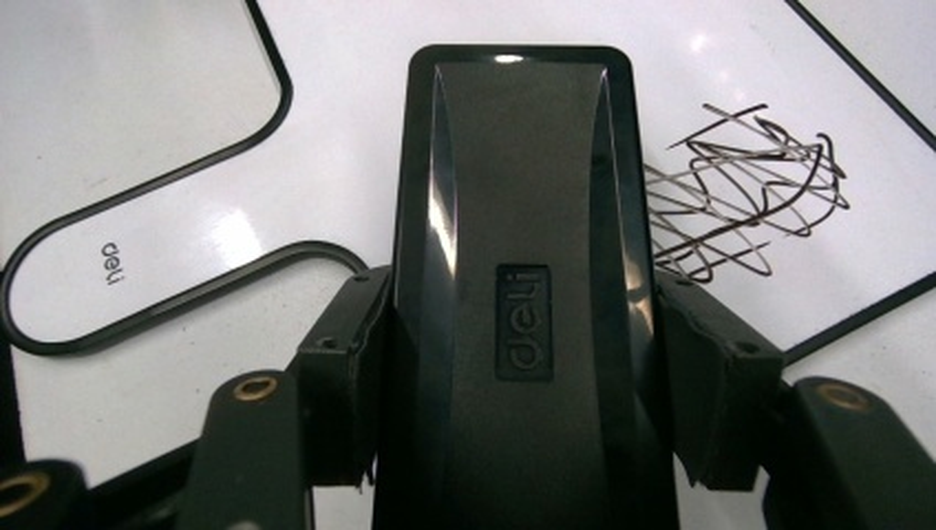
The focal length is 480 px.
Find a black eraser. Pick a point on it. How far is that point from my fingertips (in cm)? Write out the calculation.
Where the fingertips would meet: at (505, 292), depth ≈ 11.2 cm
Black eraser: at (519, 288), depth ≈ 7.6 cm
Ahead = object depth - fingertip depth = 7.6 - 11.2 = -3.6 cm
Right of the fingertips ≈ -0.1 cm
Down from the fingertips ≈ -0.3 cm
Total distance = √(ahead² + right² + down²) = √((-3.6)² + (-0.1)² + (-0.3)²) = 3.6 cm
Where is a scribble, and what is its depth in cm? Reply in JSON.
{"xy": [749, 188], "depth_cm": 13.4}
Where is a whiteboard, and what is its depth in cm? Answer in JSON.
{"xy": [142, 133], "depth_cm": 15.3}
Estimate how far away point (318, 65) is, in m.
0.16
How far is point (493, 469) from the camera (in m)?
0.07
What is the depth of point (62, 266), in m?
0.13
